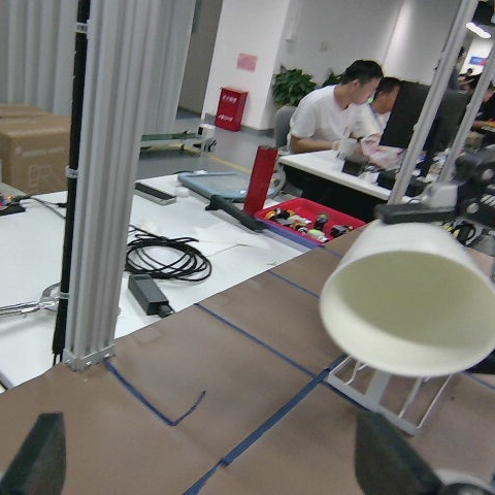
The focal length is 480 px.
Please state the horizontal and vertical adjustment that aligns the gripper's axis with the white cup at x=409, y=306. Use inches. Positive means right and up. -> (+5.2, +0.2)
How far ahead of the fingertips is the white cup at x=409, y=306, measured along the gripper's pointing direction in inches? -> 5.5
